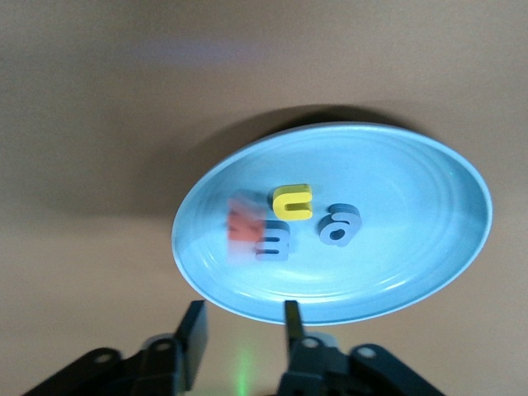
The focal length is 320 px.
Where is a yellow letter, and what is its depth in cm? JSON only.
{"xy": [293, 202], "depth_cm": 19.1}
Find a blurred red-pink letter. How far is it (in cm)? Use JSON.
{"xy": [245, 232], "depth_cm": 20.4}
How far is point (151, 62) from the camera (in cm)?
14.5
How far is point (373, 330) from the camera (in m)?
0.340
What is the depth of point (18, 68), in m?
0.147
